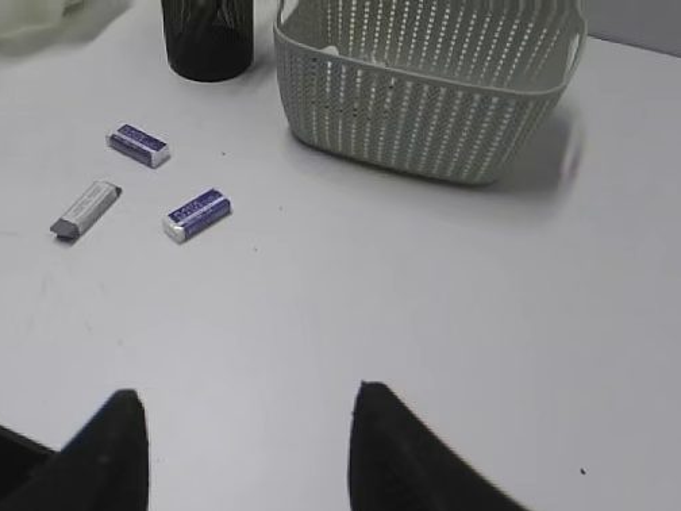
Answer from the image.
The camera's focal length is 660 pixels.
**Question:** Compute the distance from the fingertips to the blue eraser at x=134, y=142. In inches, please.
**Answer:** 16.6 in

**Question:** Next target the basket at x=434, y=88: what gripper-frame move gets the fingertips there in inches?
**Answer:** right by 4.8 in; up by 0.8 in; forward by 13.4 in

